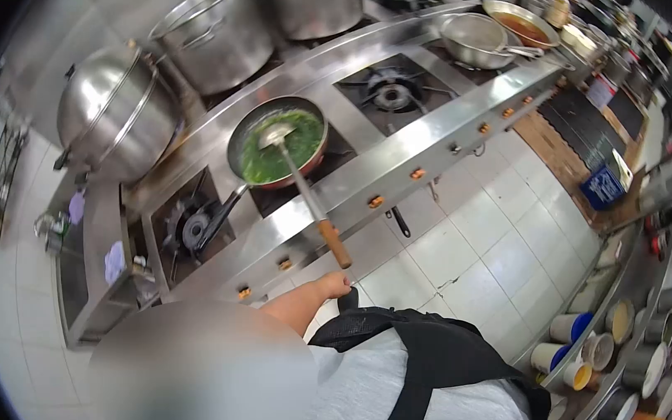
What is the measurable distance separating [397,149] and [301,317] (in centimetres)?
49.0

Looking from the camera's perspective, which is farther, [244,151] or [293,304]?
[244,151]

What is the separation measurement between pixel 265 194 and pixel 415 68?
0.67 metres

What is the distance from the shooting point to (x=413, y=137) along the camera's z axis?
673 millimetres

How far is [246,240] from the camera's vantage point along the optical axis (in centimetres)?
64.6

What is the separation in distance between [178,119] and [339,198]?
641 millimetres

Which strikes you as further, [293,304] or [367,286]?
[367,286]

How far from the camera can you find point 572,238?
3.637ft

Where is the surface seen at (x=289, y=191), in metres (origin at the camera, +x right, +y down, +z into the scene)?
(-0.123, -0.050, 0.672)

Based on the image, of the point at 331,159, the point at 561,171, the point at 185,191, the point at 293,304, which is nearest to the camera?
the point at 293,304

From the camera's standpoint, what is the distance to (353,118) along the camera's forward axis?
0.71 m

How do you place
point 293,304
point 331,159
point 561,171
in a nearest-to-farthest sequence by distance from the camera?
point 293,304
point 331,159
point 561,171

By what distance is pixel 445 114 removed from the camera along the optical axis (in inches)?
26.89

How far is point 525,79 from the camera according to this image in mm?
690

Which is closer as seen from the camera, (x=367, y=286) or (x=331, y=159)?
(x=331, y=159)

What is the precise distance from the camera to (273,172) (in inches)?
25.81

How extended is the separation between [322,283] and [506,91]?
0.86 meters

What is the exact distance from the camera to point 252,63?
723mm

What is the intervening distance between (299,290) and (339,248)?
12.1 cm

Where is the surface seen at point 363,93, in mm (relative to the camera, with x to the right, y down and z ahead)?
(83, -377, 764)

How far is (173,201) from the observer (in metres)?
0.76

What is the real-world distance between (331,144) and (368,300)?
856 millimetres

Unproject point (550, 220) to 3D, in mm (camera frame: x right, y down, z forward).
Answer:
(1283, 52, 1142)
